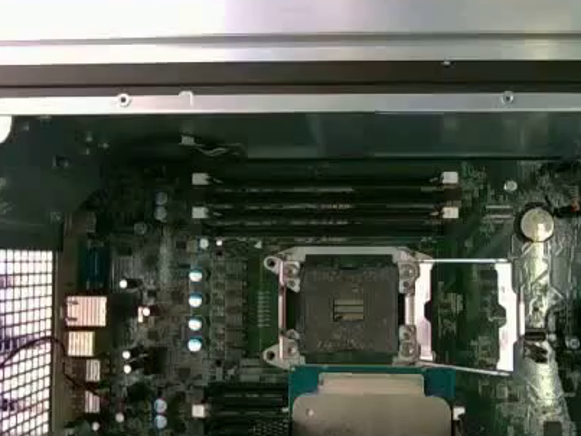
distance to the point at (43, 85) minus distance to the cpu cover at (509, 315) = -4.7 in
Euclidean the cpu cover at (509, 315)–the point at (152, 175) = 9.2 in
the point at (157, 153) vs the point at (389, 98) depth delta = 5.6 in
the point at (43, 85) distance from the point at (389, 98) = 4.9 in
